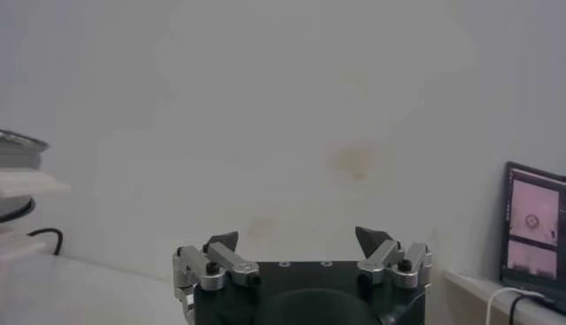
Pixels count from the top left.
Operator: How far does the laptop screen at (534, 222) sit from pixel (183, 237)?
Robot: It's about 703 millimeters.
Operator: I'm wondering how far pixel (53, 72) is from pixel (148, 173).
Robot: 276 millimeters
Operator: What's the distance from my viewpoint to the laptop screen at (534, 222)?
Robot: 583 millimeters from the camera.
